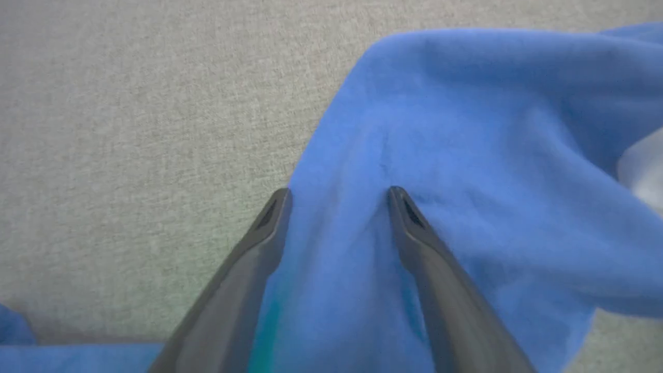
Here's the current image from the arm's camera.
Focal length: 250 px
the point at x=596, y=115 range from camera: 99 millimeters
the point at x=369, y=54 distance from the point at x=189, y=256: 117 millimeters
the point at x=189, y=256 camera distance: 102 millimeters
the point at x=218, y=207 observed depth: 107 millimeters
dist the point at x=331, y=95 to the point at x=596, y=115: 112 millimeters
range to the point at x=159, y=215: 108 millimeters
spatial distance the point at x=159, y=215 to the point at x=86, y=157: 56 millimeters
